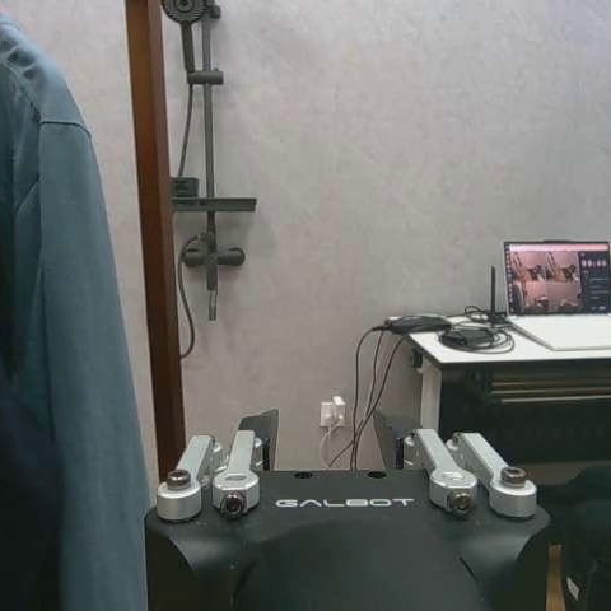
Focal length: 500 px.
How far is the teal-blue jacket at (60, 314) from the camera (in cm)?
34.8
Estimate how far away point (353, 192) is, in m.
1.604
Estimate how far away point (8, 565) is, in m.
0.295
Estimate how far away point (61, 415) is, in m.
0.334
